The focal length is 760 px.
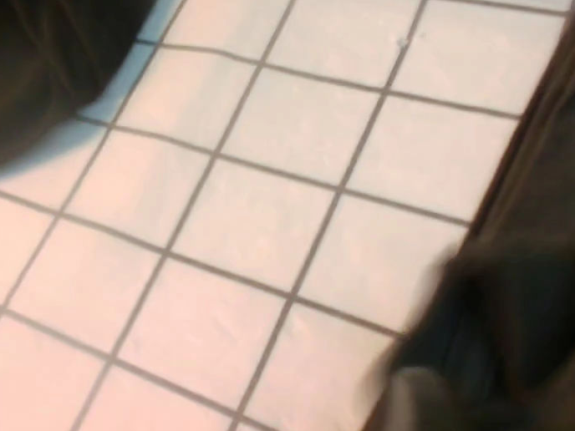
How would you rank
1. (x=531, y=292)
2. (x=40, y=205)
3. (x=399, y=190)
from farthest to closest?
(x=40, y=205) > (x=399, y=190) > (x=531, y=292)

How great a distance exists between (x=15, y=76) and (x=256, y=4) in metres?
0.095

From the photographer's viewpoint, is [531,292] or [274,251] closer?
[531,292]

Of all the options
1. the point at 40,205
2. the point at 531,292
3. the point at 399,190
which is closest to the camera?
the point at 531,292

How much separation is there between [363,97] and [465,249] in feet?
0.218

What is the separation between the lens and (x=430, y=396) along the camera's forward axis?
0.100m

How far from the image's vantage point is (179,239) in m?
0.250

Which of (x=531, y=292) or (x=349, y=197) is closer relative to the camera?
(x=531, y=292)

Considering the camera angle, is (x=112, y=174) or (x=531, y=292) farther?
(x=112, y=174)

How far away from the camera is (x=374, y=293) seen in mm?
222

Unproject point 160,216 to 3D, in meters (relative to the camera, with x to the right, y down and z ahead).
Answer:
(-0.043, 0.000, 0.257)

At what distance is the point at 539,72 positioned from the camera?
24.0 cm

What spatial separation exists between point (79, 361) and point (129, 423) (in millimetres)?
29

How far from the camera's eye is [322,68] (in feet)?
0.871

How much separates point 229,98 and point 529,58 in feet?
0.327

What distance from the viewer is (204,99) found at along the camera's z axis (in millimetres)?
272

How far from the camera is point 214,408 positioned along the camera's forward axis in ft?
0.721

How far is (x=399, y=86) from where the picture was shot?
0.253 meters

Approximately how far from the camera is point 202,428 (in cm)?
21.8

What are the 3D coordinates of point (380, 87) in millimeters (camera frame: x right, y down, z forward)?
(31, -43, 255)

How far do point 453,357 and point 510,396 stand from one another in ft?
0.056

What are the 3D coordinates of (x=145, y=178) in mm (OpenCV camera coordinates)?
(-50, -13, 266)

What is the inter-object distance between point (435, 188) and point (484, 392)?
65mm
